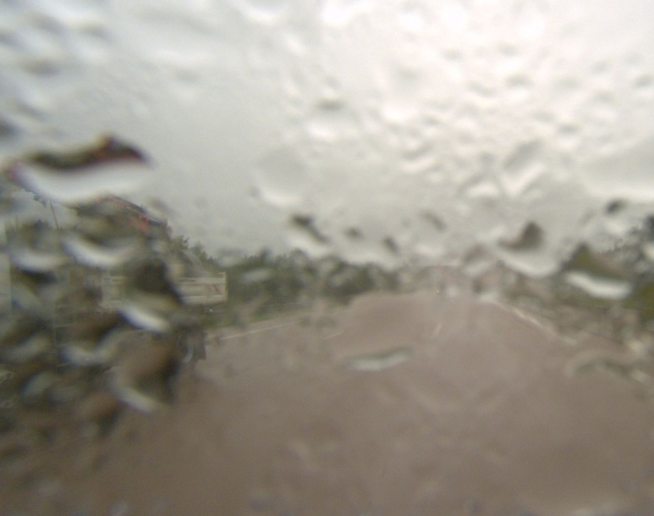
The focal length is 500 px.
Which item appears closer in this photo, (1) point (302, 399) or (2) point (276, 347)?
(1) point (302, 399)

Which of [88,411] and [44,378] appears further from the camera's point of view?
[88,411]

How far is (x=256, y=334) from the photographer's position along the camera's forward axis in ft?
66.7

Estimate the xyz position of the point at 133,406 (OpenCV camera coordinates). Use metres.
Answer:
(-2.77, 2.29, 8.47)

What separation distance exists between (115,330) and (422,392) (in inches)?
193

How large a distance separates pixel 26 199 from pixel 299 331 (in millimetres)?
13072

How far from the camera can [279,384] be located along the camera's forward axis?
9.25 metres

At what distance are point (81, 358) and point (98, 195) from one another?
3.77 metres

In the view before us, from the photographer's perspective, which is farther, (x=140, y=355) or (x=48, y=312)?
(x=140, y=355)

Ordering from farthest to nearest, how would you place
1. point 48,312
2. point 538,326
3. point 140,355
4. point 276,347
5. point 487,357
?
point 538,326
point 276,347
point 487,357
point 140,355
point 48,312

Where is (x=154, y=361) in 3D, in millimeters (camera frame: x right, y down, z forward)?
(-2776, 1816, 9537)

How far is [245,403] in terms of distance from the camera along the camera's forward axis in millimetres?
7960

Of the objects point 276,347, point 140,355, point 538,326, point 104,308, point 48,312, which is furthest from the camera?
point 538,326

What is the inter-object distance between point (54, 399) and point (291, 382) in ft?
11.2

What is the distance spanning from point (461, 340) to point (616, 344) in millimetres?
4447

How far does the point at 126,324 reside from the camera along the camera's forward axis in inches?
399

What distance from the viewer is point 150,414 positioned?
7830mm

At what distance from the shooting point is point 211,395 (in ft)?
29.5

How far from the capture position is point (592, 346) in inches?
430

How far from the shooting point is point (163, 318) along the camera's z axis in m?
11.2

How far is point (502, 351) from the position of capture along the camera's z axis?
11.2 m

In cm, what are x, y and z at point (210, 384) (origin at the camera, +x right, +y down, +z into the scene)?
(-197, 235, 989)

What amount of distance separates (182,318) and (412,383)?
551cm
